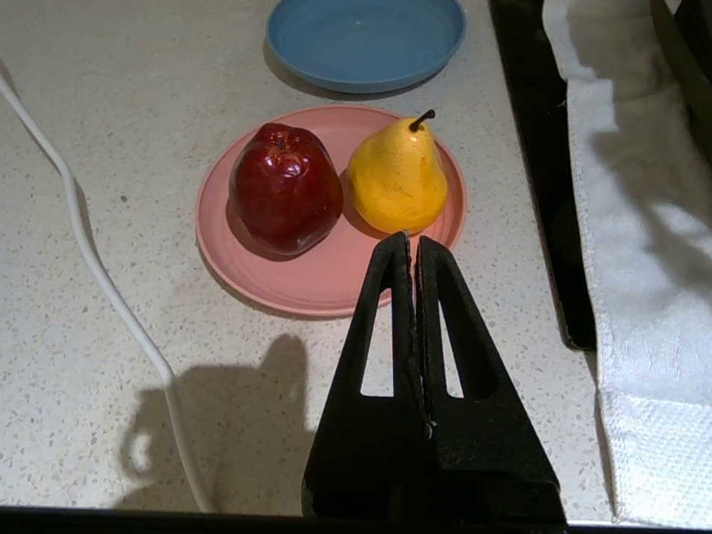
Would you say the surface at (59, 164) is behind the surface at (124, 321), depth-wise, from the camera's view? yes
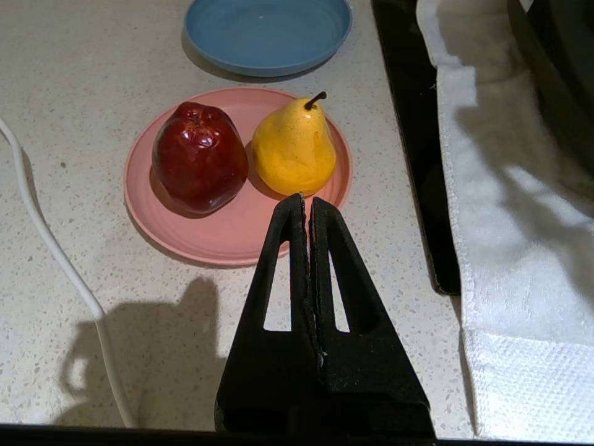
Would you say the surface at (209, 188) is behind the surface at (544, 21), depth-wise, from the camera's view? no
